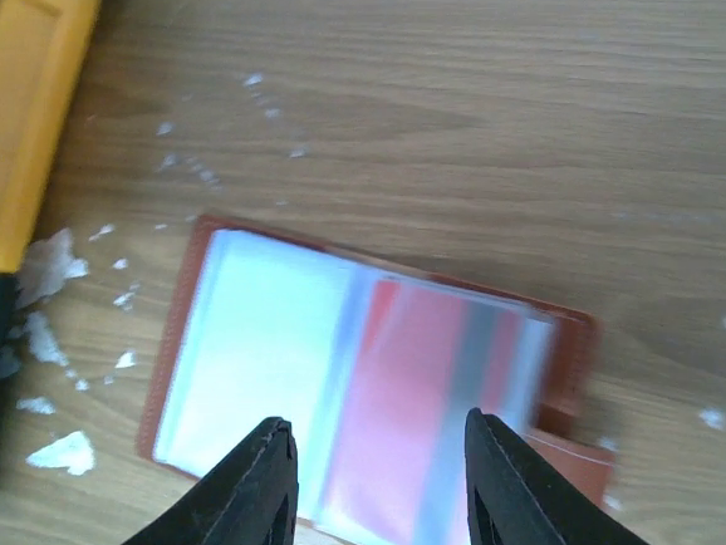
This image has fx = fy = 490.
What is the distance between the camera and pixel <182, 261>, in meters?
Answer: Its depth is about 0.210 m.
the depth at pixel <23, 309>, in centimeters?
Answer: Roughly 23.1 cm.
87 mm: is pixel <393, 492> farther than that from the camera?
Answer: yes
